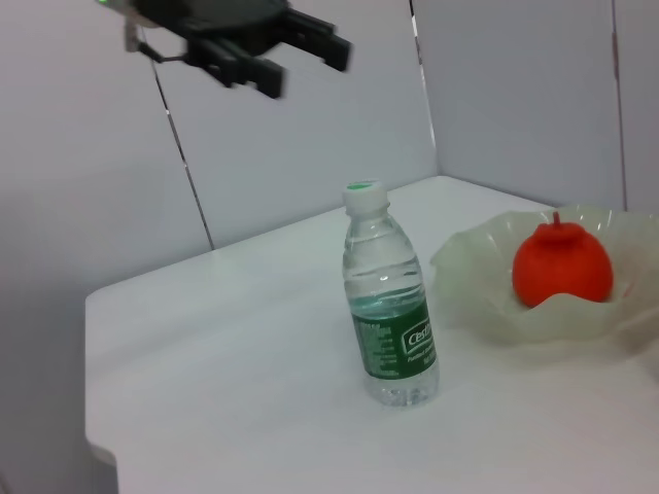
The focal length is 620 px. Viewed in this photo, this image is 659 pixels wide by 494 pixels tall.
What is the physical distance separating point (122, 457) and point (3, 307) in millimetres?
476

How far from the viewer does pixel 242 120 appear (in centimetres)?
94.3

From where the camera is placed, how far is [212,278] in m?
0.86

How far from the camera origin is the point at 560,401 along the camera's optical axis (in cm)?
46.0

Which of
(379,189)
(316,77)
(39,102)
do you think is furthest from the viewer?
(316,77)

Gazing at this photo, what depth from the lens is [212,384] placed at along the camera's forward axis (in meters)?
0.59

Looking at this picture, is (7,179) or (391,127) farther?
(391,127)

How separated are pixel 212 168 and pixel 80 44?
0.788 ft

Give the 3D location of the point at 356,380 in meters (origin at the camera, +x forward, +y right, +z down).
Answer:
(0.545, 0.018, 0.115)

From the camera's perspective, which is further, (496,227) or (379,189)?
(496,227)

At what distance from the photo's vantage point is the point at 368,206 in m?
0.45

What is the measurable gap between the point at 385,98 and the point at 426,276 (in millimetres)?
404

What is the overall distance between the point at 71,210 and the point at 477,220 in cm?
56.5

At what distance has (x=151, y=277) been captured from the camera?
913mm

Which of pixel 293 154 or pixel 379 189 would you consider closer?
pixel 379 189

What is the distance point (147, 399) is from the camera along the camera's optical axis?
59.6cm

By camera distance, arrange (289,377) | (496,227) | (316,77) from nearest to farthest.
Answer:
1. (289,377)
2. (496,227)
3. (316,77)

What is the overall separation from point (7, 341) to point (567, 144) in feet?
2.64

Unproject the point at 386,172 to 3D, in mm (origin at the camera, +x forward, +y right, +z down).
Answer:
(1047, 84, -128)

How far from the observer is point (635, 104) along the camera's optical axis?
652mm

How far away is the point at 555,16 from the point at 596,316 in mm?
386

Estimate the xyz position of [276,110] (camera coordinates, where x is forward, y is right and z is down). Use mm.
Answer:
(956, -92, -211)

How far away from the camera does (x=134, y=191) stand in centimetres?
91.3
